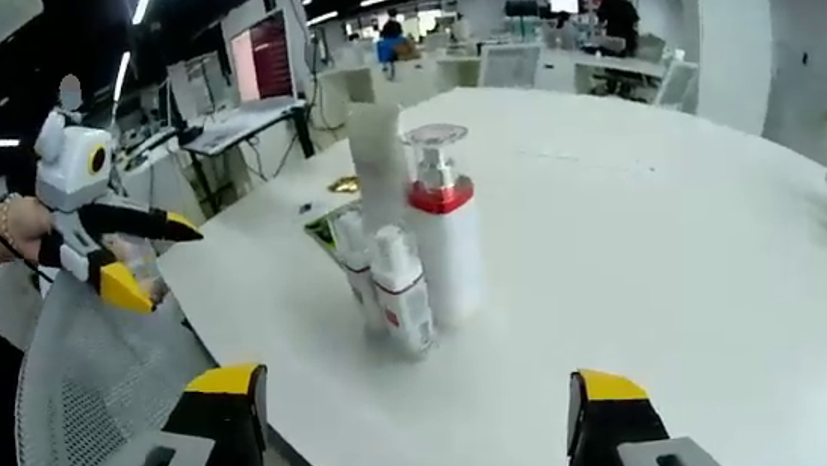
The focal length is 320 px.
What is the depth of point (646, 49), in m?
2.591
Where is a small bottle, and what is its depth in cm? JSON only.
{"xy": [398, 271], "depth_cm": 20.1}
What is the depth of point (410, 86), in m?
2.863
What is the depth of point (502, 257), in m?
0.333
